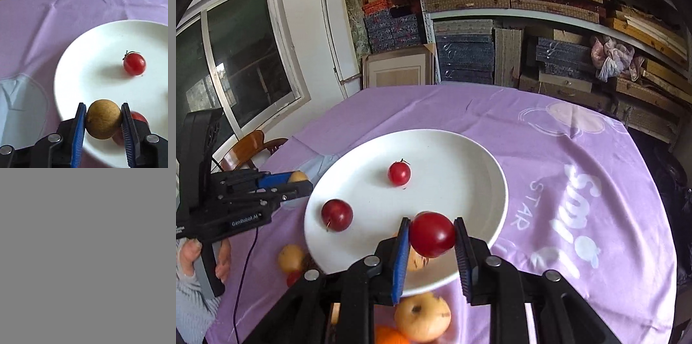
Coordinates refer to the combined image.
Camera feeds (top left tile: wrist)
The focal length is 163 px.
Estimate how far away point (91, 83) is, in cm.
22.5
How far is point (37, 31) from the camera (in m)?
0.326
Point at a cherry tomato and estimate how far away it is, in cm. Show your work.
Position in the image: (134, 64)
Endpoints: (134, 51), (134, 76)
Apparent size = 76 − 51 = 25 px
Physical size ≈ 3.5 cm
Depth = focal length × physical size ÷ apparent size = 163 × 3.5 ÷ 25 = 22.8 cm
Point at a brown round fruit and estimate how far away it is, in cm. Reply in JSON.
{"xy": [103, 119], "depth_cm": 10.2}
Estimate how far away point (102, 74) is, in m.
0.236
